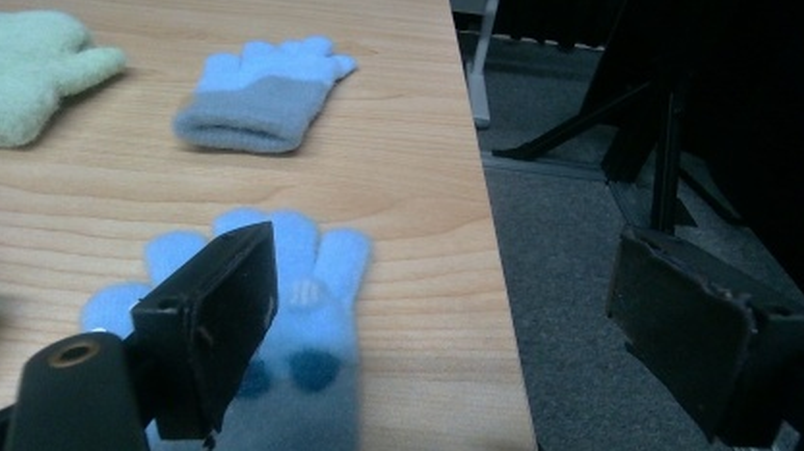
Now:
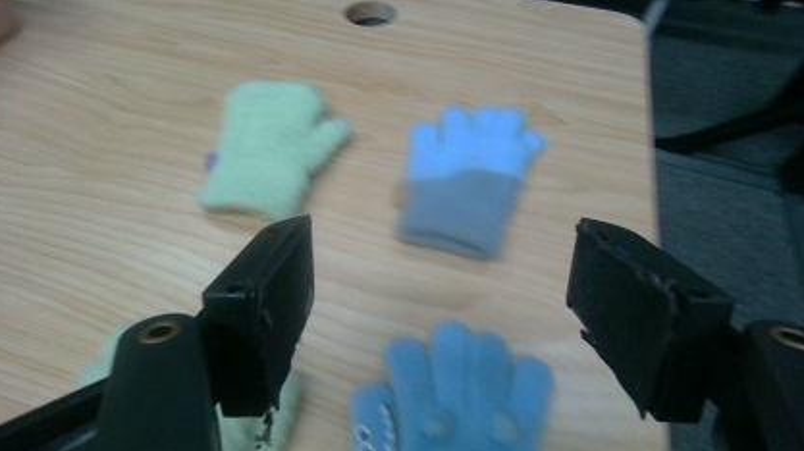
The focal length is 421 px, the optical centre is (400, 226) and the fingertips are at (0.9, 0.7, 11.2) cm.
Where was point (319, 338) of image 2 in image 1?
[54, 255]
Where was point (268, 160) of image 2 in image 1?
out of view
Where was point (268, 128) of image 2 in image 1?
[1, 48]
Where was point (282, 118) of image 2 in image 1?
[24, 39]
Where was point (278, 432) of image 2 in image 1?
out of view
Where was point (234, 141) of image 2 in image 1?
out of view
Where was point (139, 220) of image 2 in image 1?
out of view
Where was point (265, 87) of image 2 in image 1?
[4, 16]
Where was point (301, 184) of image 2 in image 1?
[45, 99]
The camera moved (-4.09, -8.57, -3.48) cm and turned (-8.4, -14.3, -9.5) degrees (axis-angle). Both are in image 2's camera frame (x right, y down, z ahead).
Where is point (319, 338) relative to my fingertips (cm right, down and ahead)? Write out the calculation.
In image 1: (54, 255)
Lens distortion: small
Without the rotation = (54, 255) rotated by (8.4, 14.3, 9.5) degrees = (205, 152)
Shift in y = 152 - 338 = -186 px
Pixels from centre = 152 - 226 = -74 px
Depth = (focal length × move down - pixels from centre × move ahead) / shift = (421 × (-8.57) - (-74) × (-3.48)) / (-186) = (-3607.97 - 257.52) / (-186) = -3865.49 / (-186) = 20.8 cm
Right of the camera = (x - centre x) × depth / focal length = (319 - 400) × 20.8 / 421 = -4.0 cm
Down from the camera = (y - centre y) × depth / focal length = (338 - 226) × 20.8 / 421 = 5.5 cm
Offset = (right, down, depth) - fingertips = (-4.0, 5.5, 20.8) - (0.9, 0.7, 11.2) = (-4.9, 4.8, 9.6) cm
Between the fingers? no
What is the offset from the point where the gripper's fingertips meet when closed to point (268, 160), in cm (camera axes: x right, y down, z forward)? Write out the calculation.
In image 1: out of view, so can't triangulate
Depth ≈ 25.2 cm
Right of the camera = (x - centre x) × depth / focal length = (268 - 400) × 25.2 / 421 = -7.9 cm
Down from the camera = (y - centre y) × depth / focal length = (160 - 226) × 25.2 / 421 = -4.0 cm
Offset = (right, down, depth) - fingertips = (-7.9, -4.0, 25.2) - (0.9, 0.7, 11.2) = (-8.8, -4.7, 14.0) cm
Between the fingers? no
